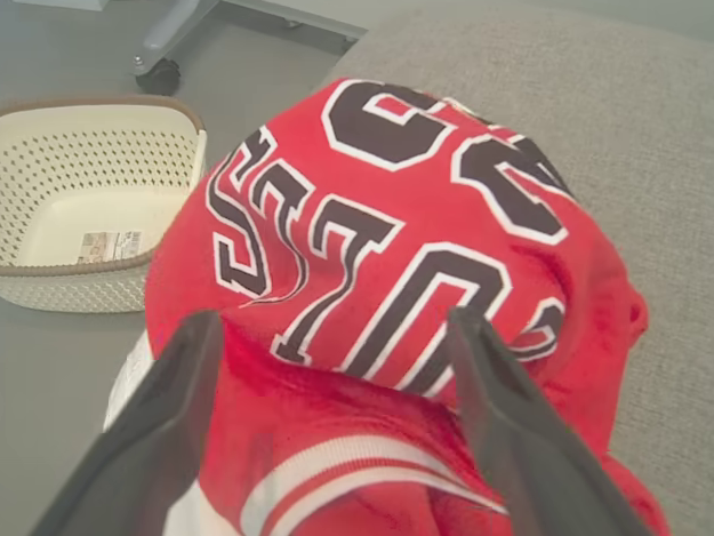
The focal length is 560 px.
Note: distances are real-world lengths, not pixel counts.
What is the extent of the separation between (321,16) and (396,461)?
0.814 meters

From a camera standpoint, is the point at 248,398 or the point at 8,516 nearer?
the point at 248,398

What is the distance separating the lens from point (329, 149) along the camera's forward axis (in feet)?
0.563

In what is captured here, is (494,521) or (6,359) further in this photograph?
(6,359)

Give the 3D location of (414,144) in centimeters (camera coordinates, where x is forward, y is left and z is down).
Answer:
(16.8, -1.7, -3.7)

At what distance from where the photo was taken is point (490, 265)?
0.144 metres

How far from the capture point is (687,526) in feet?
0.711

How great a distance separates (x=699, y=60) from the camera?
1.210 feet

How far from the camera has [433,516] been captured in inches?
5.56

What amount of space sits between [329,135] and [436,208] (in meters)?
0.045

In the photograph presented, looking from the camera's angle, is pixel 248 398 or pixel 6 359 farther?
pixel 6 359

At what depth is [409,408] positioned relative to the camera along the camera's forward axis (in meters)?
0.156

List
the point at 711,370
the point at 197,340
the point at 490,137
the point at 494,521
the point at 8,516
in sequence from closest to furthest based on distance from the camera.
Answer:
the point at 197,340 < the point at 494,521 < the point at 490,137 < the point at 711,370 < the point at 8,516

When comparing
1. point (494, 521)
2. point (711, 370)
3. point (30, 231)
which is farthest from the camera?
point (30, 231)

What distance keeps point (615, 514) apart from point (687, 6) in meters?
0.684

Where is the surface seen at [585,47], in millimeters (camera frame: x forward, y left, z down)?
(376, -154, -148)

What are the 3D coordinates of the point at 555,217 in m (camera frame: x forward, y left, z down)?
(0.154, -0.054, -0.014)

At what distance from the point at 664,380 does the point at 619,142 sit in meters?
0.143

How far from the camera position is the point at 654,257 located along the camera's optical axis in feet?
0.907

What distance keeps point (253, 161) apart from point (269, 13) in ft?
2.728

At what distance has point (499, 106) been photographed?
34.1 centimetres

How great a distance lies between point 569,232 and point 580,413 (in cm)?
6.7

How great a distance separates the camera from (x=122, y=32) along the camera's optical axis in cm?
92.2
